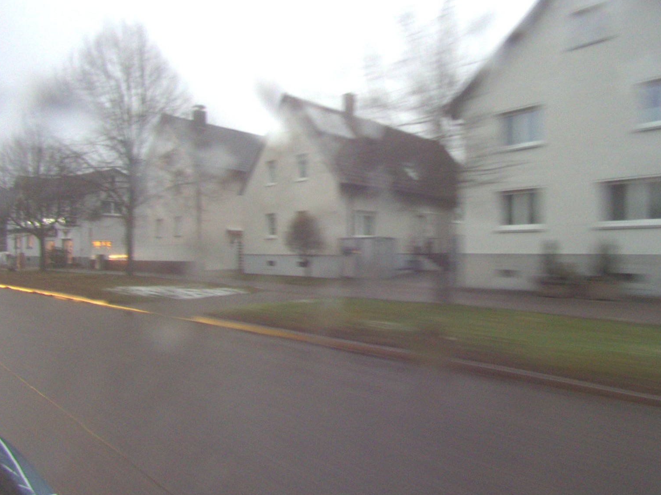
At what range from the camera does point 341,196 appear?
2061 centimetres

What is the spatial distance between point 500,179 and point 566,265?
3.57 meters

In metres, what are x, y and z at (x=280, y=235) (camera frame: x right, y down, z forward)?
(-2.61, -0.65, 23.32)

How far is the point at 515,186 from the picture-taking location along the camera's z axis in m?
14.2

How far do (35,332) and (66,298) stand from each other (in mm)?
8457

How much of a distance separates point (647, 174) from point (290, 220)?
614 inches

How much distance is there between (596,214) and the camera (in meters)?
12.5

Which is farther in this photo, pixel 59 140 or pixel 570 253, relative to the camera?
pixel 59 140

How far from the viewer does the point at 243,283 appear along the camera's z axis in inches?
736

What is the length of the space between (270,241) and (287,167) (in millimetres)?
3988

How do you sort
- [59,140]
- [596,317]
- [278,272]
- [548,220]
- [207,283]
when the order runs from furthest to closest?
1. [278,272]
2. [59,140]
3. [207,283]
4. [548,220]
5. [596,317]

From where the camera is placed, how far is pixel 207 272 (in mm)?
26167

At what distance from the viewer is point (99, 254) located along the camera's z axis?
3268 centimetres

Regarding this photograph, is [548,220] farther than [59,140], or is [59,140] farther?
[59,140]

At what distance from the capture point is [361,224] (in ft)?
72.2

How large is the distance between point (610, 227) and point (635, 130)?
2732mm

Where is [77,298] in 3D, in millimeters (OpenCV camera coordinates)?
(-8415, 1661, 15096)

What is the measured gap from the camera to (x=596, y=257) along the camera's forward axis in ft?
40.7

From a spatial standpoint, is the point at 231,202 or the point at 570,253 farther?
the point at 231,202

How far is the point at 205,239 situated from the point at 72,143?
31.3ft

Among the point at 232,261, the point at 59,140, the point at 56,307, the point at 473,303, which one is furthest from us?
the point at 232,261

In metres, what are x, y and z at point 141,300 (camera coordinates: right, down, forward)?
(-5.60, 1.53, 13.37)

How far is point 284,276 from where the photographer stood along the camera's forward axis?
2215 cm
